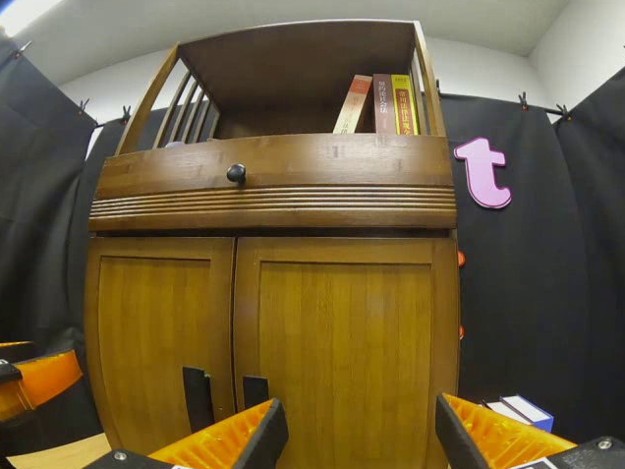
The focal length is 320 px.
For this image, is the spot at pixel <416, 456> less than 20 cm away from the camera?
no
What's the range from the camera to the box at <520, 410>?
38 cm
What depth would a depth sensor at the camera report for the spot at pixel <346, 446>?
32 cm
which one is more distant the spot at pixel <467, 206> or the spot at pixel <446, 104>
the spot at pixel <446, 104>
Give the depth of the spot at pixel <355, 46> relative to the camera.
67 cm
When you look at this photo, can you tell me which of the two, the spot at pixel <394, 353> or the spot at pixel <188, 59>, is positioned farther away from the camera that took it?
the spot at pixel <188, 59>
